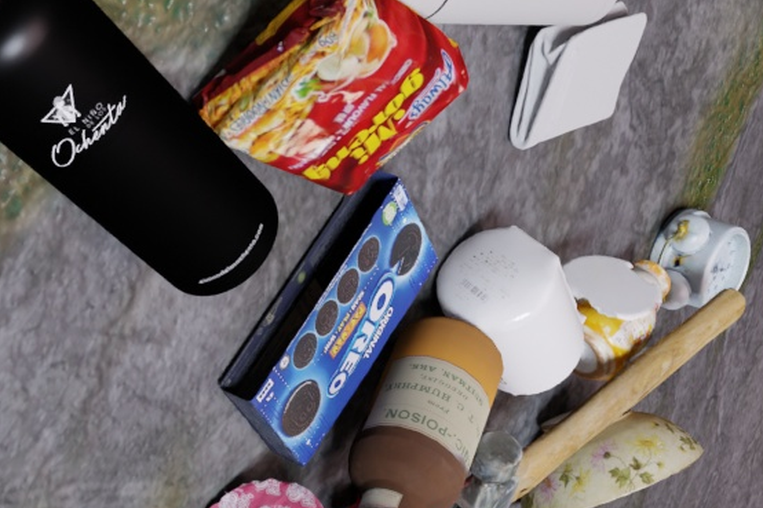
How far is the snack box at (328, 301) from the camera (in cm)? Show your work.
Endpoints: (412, 200), (255, 432)
Real size ~ 15.4 cm
Apparent size = sqrt((412 - 255)**2 + (432 - 200)**2) = 280 px
Focal length ~ 1260 px
Distance = focal length * real size / apparent size = 1260 * 15.4 / 280 = 69.3 cm
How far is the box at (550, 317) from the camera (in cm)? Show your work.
Endpoints: (434, 286), (666, 286)
Real size ~ 15.0 cm
Apparent size = 666 - 434 = 232 px
Distance = focal length * real size / apparent size = 1260 * 15.0 / 232 = 81.5 cm
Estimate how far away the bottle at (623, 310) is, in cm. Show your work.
Endpoints: (603, 255), (603, 379)
Real size ~ 9.4 cm
Apparent size = 379 - 255 = 124 px
Distance = focal length * real size / apparent size = 1260 * 9.4 / 124 = 95.5 cm
